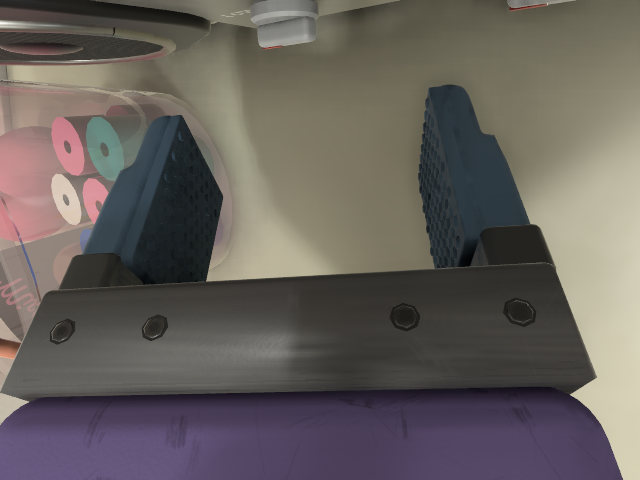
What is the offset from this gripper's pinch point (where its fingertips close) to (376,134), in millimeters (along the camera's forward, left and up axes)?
(52, -29, 19)

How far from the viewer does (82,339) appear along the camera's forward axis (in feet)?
0.226

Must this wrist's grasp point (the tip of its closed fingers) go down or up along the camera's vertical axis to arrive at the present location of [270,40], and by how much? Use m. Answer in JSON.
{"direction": "up", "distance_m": 0.042}

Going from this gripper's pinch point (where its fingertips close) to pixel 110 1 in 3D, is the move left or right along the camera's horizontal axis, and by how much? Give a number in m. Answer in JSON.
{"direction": "left", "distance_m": 0.063}

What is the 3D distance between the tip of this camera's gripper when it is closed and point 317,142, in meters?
0.073

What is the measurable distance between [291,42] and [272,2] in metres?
0.014

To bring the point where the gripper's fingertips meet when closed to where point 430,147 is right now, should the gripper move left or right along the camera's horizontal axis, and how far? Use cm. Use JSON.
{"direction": "right", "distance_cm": 3.4}

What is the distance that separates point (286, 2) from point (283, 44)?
1.5 centimetres

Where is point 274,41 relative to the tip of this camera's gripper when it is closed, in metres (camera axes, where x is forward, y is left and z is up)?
(0.010, 0.013, 0.041)

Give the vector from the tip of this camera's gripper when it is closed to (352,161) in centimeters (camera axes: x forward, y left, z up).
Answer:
(6.3, -1.9, 0.9)

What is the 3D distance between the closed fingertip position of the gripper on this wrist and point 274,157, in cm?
9.3

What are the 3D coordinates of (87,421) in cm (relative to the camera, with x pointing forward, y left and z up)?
(6.0, 3.6, -2.8)

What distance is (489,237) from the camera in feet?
0.249

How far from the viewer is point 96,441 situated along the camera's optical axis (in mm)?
58

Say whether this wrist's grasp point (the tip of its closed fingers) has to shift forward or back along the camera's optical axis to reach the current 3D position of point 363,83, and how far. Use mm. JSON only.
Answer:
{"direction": "forward", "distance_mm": 48}

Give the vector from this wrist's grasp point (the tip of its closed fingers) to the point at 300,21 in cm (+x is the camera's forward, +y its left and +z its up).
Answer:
(0.2, 0.3, 4.4)

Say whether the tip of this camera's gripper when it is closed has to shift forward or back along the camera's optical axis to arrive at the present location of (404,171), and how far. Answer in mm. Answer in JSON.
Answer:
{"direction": "forward", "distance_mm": 50}

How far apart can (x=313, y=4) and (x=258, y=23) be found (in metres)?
0.021

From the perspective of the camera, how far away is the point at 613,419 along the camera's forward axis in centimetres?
16.3

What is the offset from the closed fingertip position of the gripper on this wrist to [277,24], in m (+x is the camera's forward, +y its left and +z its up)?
(0.008, 0.012, 0.045)
